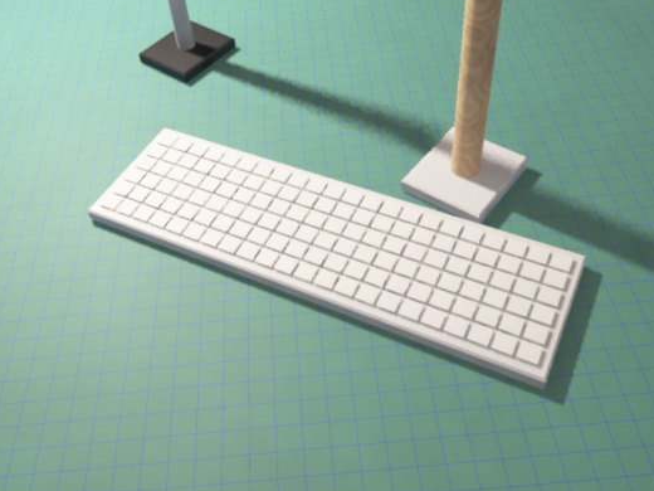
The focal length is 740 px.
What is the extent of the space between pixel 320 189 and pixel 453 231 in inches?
5.12

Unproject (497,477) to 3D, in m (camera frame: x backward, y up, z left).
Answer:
(-0.529, -0.160, -0.117)

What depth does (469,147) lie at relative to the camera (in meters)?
0.67

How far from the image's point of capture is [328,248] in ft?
2.12

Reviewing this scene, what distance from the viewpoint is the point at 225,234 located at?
2.189 ft

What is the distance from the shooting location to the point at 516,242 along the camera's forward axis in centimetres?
64.0

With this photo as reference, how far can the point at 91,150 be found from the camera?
773 mm

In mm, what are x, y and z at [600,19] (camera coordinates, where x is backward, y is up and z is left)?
(-872, 267, -323)

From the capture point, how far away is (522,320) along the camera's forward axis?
58.9 centimetres

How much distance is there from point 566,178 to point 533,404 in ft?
0.80

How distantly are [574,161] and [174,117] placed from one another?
1.371 ft

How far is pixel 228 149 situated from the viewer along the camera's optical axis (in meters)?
0.74

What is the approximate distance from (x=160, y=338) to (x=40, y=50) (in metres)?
0.48

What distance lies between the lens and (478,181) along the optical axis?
69.1 centimetres

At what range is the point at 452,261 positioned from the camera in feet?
2.07

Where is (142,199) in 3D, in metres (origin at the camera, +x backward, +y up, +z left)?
(-0.698, 0.044, 0.175)
